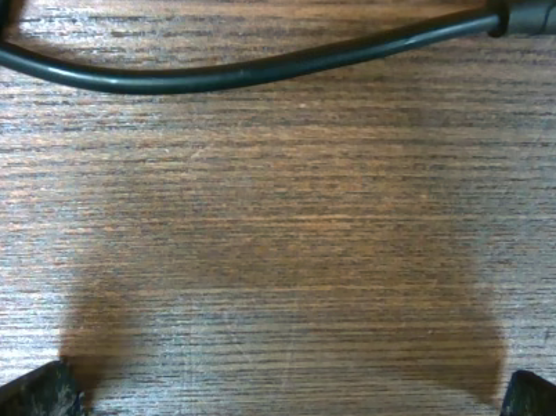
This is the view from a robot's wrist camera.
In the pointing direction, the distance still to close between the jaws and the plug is 6 millimeters.
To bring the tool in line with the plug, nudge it right.
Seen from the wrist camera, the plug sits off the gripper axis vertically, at 73 millimeters up.
